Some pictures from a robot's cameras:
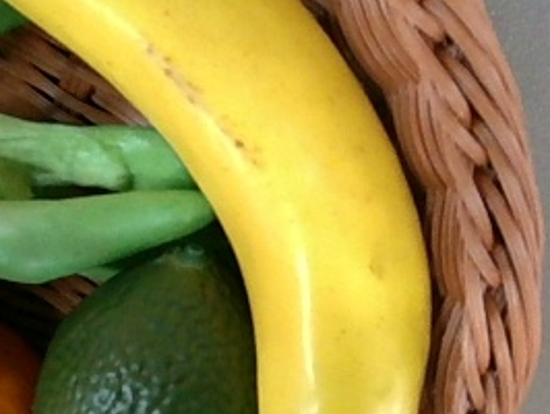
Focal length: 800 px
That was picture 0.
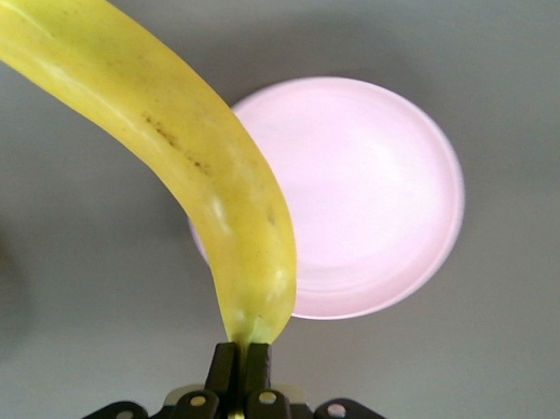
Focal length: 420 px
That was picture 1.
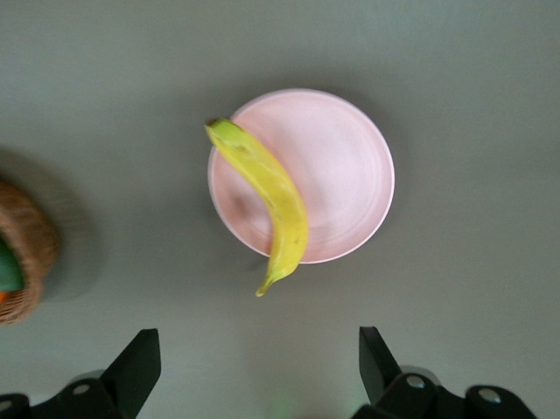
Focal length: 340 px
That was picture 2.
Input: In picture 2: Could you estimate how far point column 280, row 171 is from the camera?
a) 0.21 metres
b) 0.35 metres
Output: b
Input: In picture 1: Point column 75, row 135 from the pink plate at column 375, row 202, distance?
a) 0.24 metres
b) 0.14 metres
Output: a
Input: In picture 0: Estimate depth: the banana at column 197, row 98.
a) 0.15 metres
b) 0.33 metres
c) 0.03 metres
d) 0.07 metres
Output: a
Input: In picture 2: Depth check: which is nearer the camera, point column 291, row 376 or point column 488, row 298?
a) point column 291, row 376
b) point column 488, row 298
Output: b
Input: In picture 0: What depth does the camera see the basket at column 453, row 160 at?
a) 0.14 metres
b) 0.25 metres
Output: a
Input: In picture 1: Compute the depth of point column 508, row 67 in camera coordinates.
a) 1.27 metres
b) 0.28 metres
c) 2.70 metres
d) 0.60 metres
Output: b
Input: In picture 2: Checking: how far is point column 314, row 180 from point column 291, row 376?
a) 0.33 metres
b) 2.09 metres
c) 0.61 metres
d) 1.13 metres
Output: a
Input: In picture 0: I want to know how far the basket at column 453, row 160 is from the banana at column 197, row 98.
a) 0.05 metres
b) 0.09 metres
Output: a
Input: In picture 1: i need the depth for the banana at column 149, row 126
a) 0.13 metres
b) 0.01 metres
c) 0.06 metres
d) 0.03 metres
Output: a
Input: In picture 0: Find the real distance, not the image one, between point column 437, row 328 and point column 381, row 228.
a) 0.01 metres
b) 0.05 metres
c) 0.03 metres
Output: c
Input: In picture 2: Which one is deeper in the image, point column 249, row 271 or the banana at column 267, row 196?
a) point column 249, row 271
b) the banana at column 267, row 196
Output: a
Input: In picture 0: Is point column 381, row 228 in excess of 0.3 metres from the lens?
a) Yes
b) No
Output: b
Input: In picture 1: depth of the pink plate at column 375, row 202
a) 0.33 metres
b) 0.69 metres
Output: a
